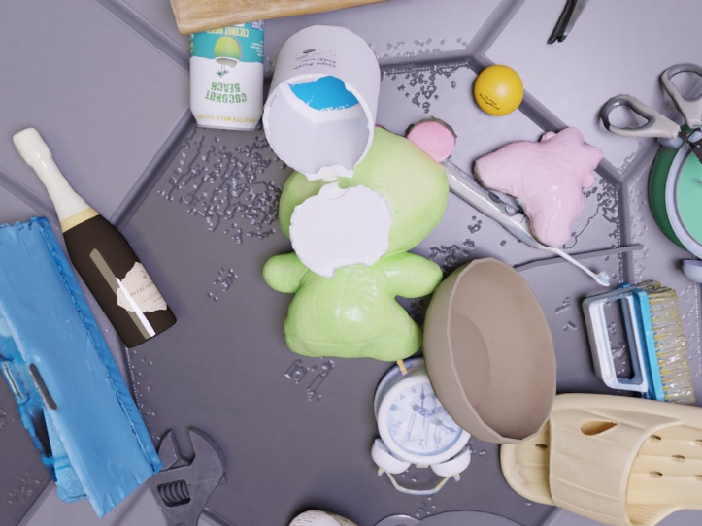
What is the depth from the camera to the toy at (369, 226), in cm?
70.7
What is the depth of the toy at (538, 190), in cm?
73.2
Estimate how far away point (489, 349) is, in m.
0.705
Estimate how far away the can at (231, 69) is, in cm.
68.6
